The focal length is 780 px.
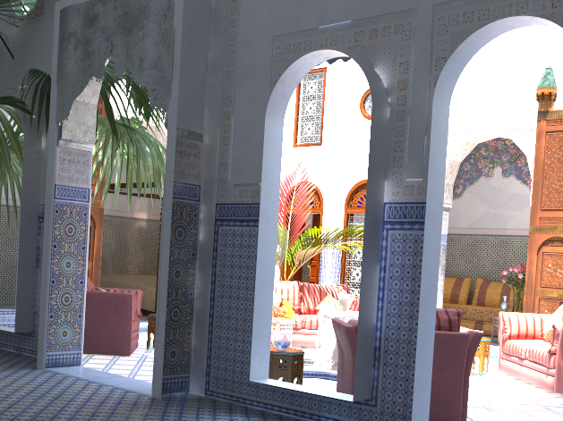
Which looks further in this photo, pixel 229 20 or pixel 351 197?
pixel 351 197

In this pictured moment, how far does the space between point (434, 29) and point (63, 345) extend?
3.08m

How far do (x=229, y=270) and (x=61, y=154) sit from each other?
154 centimetres

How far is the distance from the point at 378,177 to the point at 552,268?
4752mm

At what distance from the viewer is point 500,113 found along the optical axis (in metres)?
8.41

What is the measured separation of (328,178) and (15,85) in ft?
15.3

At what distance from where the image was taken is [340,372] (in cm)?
487

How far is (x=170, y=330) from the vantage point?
437 cm

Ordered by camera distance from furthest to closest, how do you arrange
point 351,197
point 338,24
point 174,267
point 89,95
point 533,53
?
point 351,197 → point 533,53 → point 89,95 → point 174,267 → point 338,24

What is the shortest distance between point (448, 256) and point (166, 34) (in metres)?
7.59

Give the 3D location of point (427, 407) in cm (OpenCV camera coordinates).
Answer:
(65, 88, 346)

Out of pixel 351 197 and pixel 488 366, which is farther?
pixel 351 197

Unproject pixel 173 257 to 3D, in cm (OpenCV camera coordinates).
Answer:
(-61, 27, 439)

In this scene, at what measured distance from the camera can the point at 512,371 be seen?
6747mm

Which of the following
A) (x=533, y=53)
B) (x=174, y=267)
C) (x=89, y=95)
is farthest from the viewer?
(x=533, y=53)

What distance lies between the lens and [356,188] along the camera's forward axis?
952 centimetres

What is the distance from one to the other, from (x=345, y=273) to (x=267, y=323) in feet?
18.0

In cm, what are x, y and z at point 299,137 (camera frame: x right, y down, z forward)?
(23, -94, 1031)

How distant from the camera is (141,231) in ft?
39.5

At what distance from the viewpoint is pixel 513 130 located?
27.2ft

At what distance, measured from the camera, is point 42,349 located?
499 cm

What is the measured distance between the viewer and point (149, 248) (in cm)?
1216
